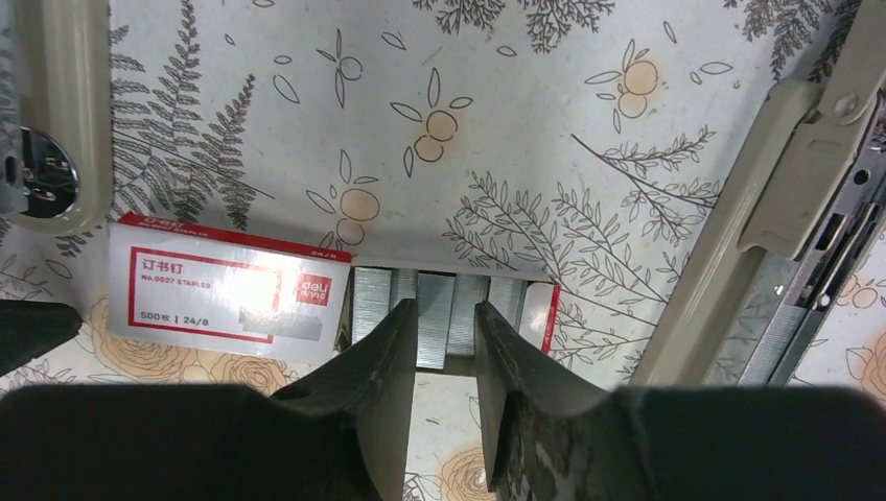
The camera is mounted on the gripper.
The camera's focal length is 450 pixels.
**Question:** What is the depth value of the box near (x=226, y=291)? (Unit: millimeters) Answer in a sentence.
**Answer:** In this image, the depth of the box near (x=226, y=291) is roughly 143mm.

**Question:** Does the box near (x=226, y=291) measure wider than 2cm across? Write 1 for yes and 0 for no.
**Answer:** 1

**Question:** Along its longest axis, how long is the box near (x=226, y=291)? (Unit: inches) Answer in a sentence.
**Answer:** Measured along its longest side, the box near (x=226, y=291) is about 2.7in.

